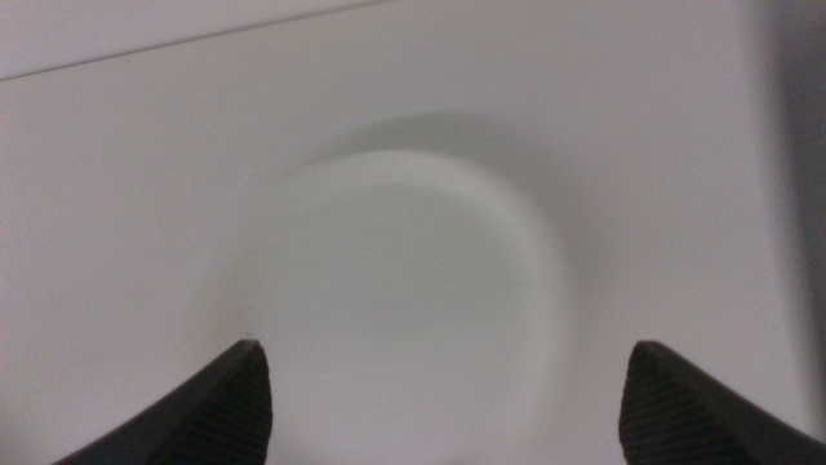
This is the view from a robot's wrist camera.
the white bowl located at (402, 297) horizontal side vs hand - left
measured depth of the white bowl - 306 mm
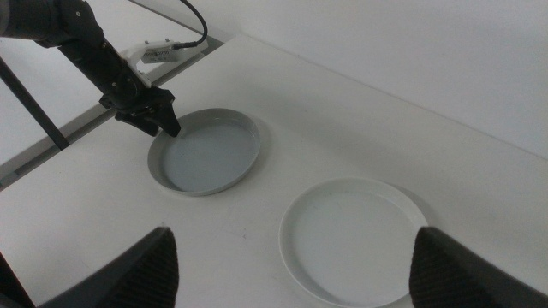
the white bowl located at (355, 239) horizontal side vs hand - right
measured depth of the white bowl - 492 mm
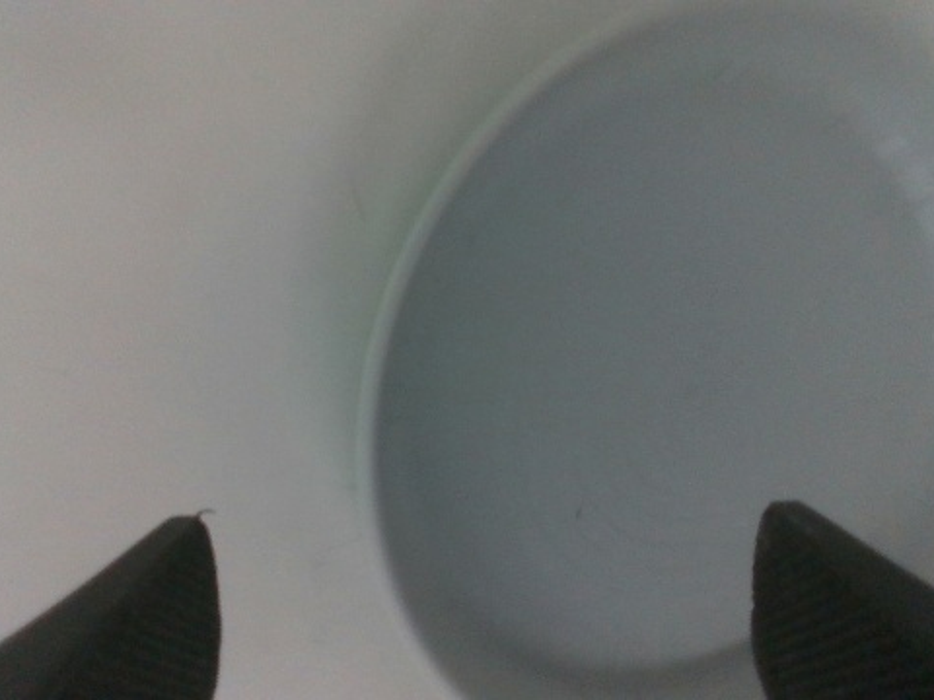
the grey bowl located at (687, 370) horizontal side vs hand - right
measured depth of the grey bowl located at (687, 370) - 228 mm
